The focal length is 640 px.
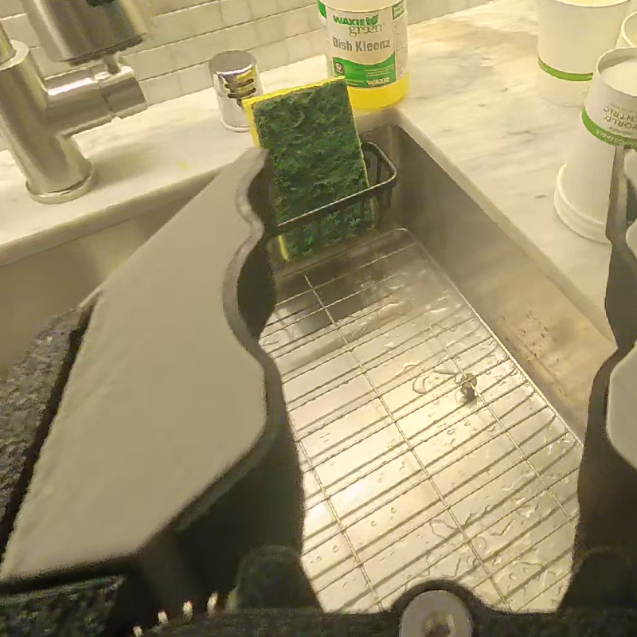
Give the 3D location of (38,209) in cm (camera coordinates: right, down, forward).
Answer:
(-21.2, -9.5, 56.4)

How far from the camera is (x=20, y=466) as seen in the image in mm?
80

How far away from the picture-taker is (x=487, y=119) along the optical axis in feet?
1.836

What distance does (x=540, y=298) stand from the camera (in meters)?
0.498

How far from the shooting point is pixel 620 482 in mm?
69

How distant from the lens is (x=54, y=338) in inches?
3.76

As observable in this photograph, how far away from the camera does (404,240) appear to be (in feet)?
2.315

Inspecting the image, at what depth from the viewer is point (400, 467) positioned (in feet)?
1.876

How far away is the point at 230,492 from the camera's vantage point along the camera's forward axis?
0.240ft

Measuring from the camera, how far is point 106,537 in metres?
0.072
